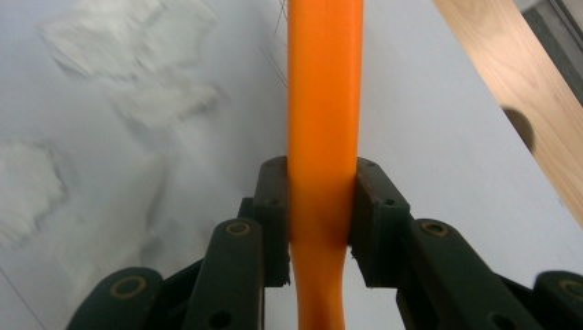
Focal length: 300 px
**Would the surface at column 371, row 303 be more than 40 cm from the camera in this shot? Write 1 for yes and 0 for no.**
0

**How far does the surface at column 29, row 151 lie from the point of view of this shot, in cm?**
13.9 cm

**Let me know the depth of the surface at column 40, row 57. Answer in cm.**
14.9 cm

**Please tell me the depth of the surface at column 36, row 270 as seen from the camera. Answer in cm.**
13.8 cm

**Compared with the surface at column 469, row 172, is the surface at column 238, row 32 farther from the camera? Write 1 for yes and 0 for no.**
0

**The surface at column 29, row 151 to the surface at column 36, row 270, how far, in cm?**
5.5 cm

**the depth at the surface at column 21, row 176, in cm?**
13.6 cm

**Determine the distance from the surface at column 40, row 57 to the surface at column 371, row 303. Answer in cm.**
22.2 cm

